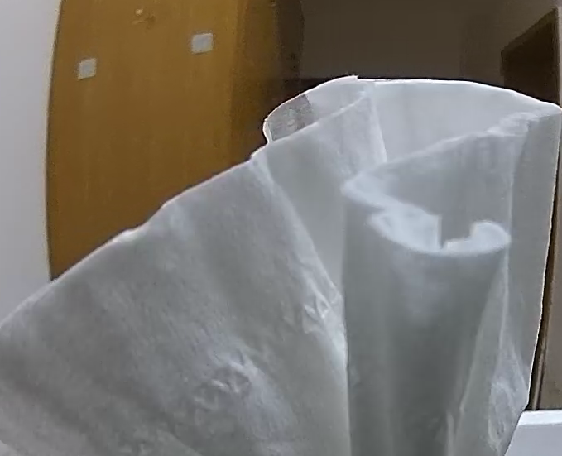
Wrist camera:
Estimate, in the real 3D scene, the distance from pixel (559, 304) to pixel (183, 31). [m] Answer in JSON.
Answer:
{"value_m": 1.804}
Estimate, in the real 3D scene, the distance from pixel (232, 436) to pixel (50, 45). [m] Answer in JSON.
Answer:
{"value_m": 1.696}
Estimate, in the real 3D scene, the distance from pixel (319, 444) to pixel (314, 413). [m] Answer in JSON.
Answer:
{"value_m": 0.004}
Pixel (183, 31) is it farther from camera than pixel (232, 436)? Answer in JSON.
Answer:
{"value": true}
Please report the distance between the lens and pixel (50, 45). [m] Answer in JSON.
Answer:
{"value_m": 1.441}
